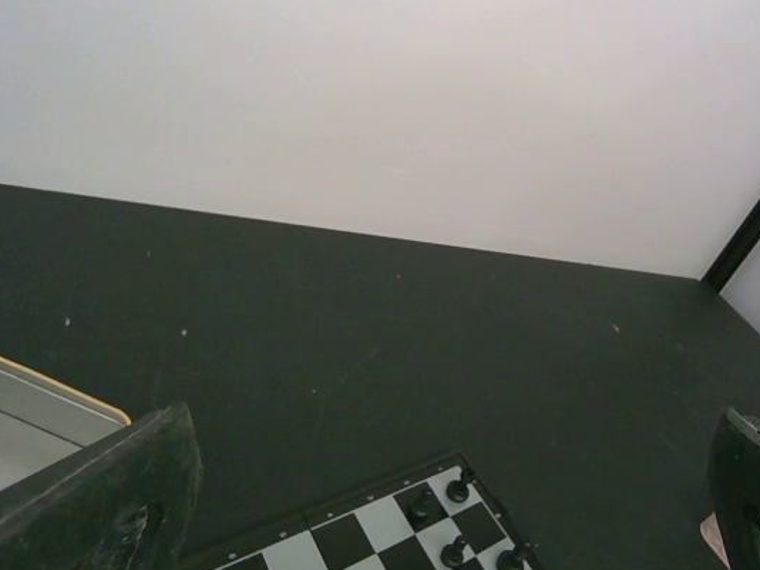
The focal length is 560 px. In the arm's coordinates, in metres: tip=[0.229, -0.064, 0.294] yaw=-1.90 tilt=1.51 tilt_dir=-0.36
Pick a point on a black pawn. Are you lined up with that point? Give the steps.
Black pawn: pixel (451, 555)
Going straight down, the gripper lands: below the image
Error right in the image: about 0.094 m
Error up in the image: about 0.155 m
Image right, in the arm's axes = (cos(yaw), sin(yaw)) = (cos(-1.90), sin(-1.90)) = (-0.323, -0.946)
Image up, in the arm's axes = (-sin(yaw), cos(yaw)) = (0.946, -0.323)
Move = error right * image right + error up * image up = 0.094 * (-0.323, -0.946) + 0.155 * (0.946, -0.323) = (0.116, -0.139) m
New position = tip + move = (0.229, -0.064) + (0.116, -0.139) = (0.345, -0.203) m
Distance to move = sqrt(0.116^2 + (-0.139)^2) = 0.181 m
Lined up (within 0.02 m)? 0.181 >= 0.02, so no
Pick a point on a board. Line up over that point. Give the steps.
Board: pixel (356, 540)
Going straight down, the gripper lands: below the image
Error right in the image: about 0.031 m
Error up in the image: about 0.154 m
Image right, in the arm's axes = (cos(yaw), sin(yaw)) = (cos(-1.90), sin(-1.90)) = (-0.323, -0.946)
Image up, in the arm's axes = (-sin(yaw), cos(yaw)) = (0.946, -0.323)
Move = error right * image right + error up * image up = 0.031 * (-0.323, -0.946) + 0.154 * (0.946, -0.323) = (0.136, -0.079) m
New position = tip + move = (0.229, -0.064) + (0.136, -0.079) = (0.365, -0.143) m
Distance to move = sqrt(0.136^2 + (-0.079)^2) = 0.157 m
Lined up before the move (within 0.02 m)? 0.157 >= 0.02, so no
